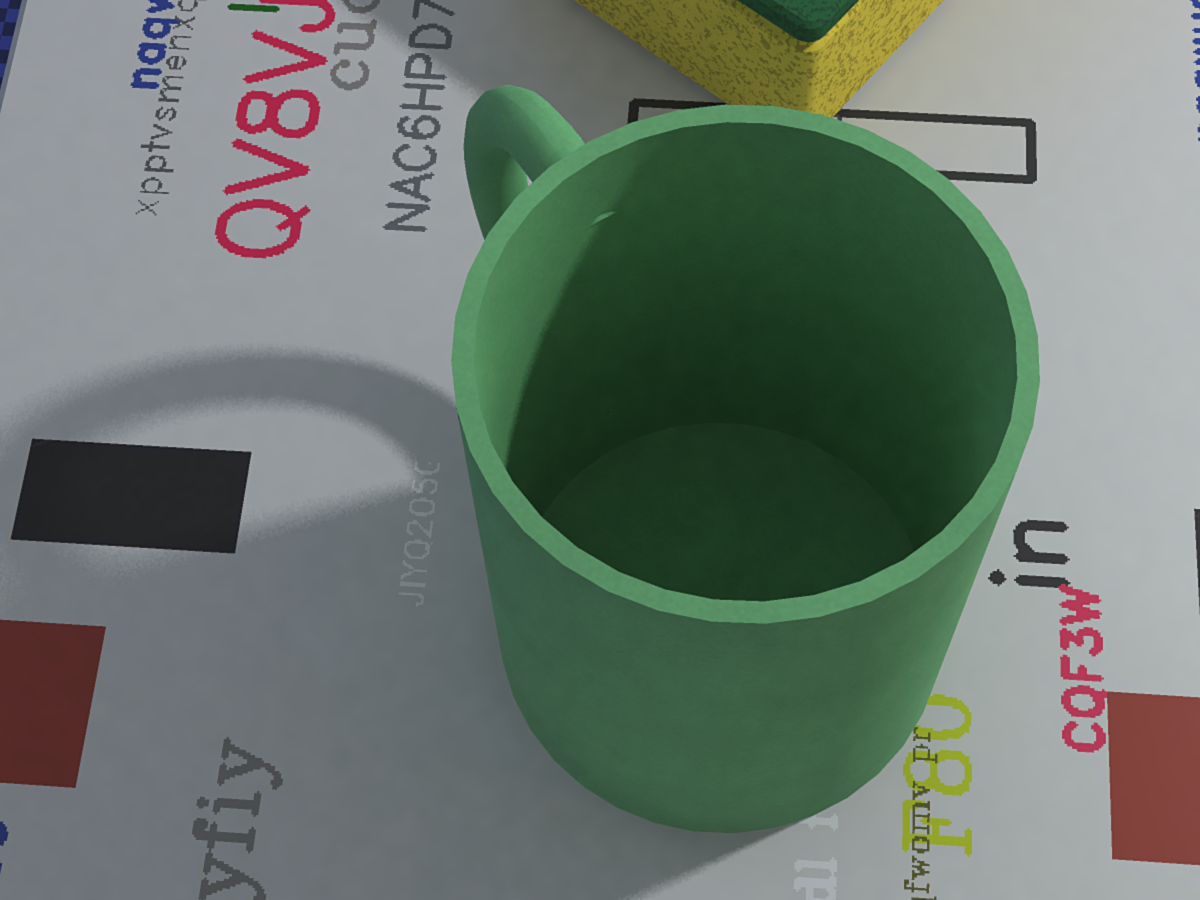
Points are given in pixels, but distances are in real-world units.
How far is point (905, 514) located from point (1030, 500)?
27 millimetres

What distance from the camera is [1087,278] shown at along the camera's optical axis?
0.397 m

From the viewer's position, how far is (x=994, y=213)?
40.4 cm

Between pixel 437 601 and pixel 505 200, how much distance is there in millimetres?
74

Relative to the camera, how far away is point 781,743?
1.012ft

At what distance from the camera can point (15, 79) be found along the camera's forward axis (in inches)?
16.63

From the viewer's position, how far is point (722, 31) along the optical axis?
395mm

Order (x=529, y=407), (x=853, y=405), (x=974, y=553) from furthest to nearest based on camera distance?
(x=853, y=405) > (x=529, y=407) > (x=974, y=553)

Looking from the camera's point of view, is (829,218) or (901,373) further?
(901,373)

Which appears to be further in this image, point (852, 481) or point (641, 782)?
point (852, 481)

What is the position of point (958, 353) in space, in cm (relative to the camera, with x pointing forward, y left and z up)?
(30.9, -5.4, 1.4)

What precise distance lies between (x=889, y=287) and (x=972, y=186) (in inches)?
3.85

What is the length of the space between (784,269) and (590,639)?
77 millimetres

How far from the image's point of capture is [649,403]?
369 millimetres

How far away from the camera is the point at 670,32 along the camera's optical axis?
1.341ft

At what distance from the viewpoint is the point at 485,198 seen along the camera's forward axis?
347 mm

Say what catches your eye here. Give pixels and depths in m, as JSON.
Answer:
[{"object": "mug", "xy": [730, 444], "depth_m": 0.379}]

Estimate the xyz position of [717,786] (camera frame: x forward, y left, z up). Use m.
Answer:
(0.327, -0.019, -0.053)
